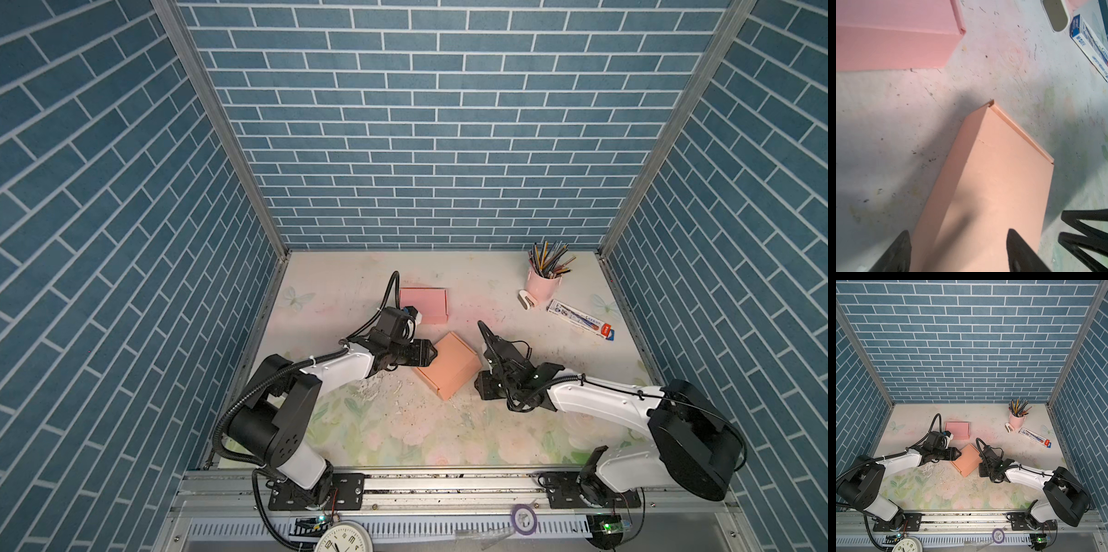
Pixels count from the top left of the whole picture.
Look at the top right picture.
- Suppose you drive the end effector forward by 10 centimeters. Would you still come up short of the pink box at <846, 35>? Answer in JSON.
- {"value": false}
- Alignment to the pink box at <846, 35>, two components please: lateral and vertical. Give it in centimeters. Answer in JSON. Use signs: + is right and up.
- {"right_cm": -6.5, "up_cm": 10.3}
